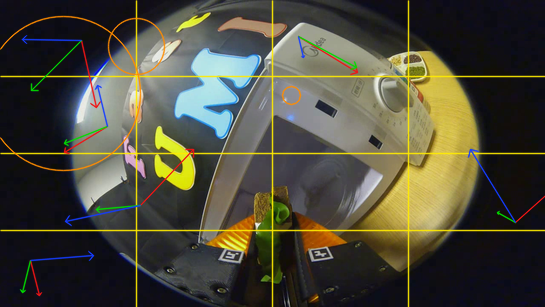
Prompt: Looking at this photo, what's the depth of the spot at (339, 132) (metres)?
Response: around 0.124 m

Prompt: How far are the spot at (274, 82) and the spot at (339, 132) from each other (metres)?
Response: around 0.081 m

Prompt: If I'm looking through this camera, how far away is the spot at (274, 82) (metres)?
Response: around 0.106 m

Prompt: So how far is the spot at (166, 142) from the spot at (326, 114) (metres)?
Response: around 0.702 m

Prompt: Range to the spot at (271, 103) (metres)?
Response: around 0.115 m

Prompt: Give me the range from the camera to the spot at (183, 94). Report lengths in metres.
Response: around 0.422 m

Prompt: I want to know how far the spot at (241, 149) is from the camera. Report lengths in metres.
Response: around 0.130 m

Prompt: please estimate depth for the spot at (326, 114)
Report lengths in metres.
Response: around 0.117 m

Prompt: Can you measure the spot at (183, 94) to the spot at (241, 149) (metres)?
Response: around 0.542 m

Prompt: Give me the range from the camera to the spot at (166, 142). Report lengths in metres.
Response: around 0.516 m

